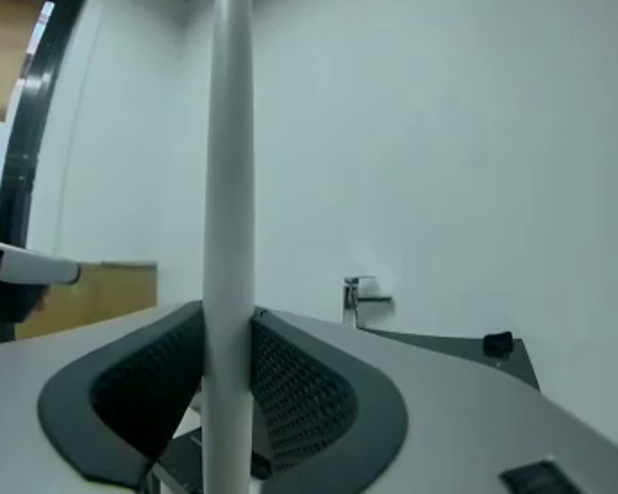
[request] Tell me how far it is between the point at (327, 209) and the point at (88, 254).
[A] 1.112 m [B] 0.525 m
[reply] [A]
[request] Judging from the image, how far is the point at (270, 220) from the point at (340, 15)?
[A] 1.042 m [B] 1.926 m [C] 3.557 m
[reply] [A]
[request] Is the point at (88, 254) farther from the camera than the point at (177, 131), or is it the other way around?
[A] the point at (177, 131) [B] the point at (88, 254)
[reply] [A]
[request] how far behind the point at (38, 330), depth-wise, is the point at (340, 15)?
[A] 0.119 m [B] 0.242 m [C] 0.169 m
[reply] [C]
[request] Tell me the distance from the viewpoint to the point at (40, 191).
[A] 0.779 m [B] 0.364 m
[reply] [A]
